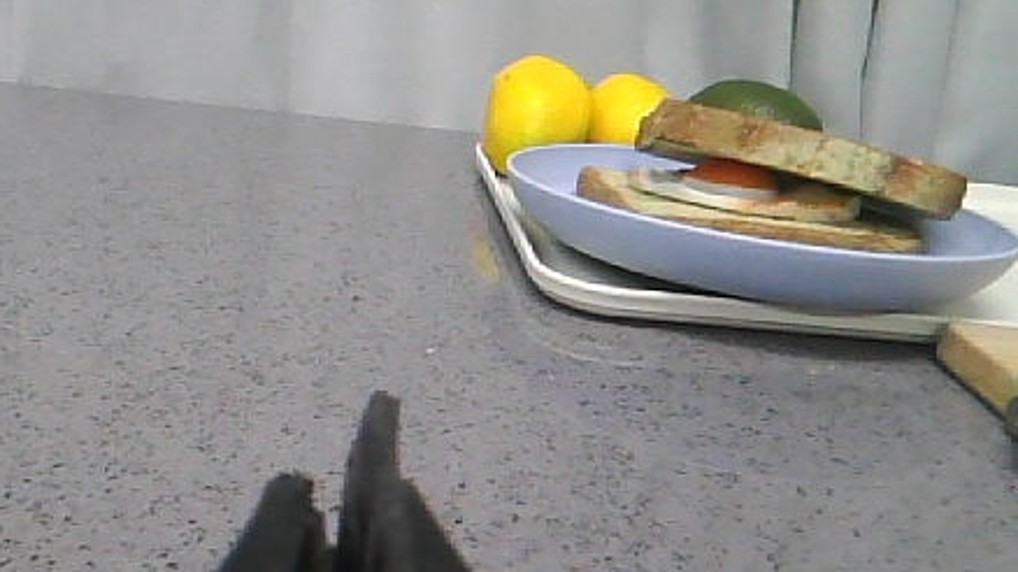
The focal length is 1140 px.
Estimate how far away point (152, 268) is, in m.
0.47
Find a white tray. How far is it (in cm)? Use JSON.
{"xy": [575, 280], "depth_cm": 48.9}
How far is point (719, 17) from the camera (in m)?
0.77
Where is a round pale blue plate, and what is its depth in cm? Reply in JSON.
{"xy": [747, 256], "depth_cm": 43.4}
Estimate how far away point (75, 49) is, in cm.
77.1
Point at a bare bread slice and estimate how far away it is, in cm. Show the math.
Location: (684, 129)
Edges: (645, 120), (962, 194)
Size in pixels = sqrt((962 - 645)^2 + (194 - 120)^2) = 326 px
True size: about 13.8 cm
Distance from the camera = focal length * true size / size in pixels = 1140 * 13.8 / 326 = 48.3 cm
